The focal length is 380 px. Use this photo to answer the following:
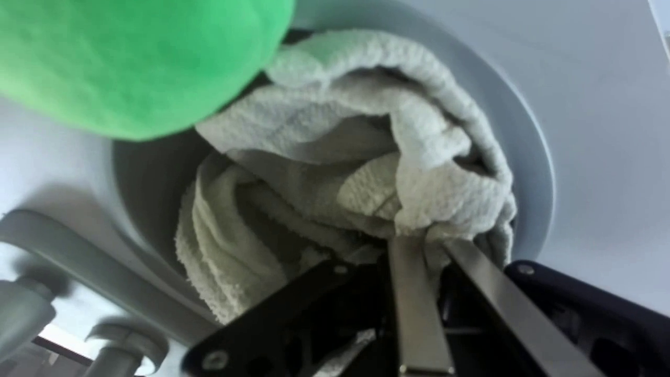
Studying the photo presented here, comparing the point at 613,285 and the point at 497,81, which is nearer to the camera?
the point at 497,81

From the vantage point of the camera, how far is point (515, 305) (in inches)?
3.72

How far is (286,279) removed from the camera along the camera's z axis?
0.129 meters

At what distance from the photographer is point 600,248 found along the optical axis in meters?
0.126

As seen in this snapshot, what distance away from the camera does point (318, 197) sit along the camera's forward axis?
0.410 feet

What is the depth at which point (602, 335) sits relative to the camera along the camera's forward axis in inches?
3.99

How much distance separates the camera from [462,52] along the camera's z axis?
9.3 centimetres

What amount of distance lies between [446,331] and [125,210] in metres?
0.121

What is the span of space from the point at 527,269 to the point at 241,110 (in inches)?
3.89

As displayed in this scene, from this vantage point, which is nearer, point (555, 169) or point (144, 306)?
point (555, 169)

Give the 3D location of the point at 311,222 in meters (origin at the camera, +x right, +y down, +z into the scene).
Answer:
(-0.009, 0.011, 0.132)

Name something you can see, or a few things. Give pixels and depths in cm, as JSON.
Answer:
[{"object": "white towel", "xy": [439, 194], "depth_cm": 10.6}, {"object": "round grey sink", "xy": [536, 173], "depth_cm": 11.1}]

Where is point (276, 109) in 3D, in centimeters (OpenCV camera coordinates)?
(-1.6, -2.1, 9.9)

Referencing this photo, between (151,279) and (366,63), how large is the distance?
0.472 feet

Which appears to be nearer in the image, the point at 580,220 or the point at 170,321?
the point at 580,220

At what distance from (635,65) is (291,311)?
100 mm

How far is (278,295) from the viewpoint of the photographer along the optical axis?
104 mm

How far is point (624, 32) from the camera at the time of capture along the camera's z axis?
85 mm
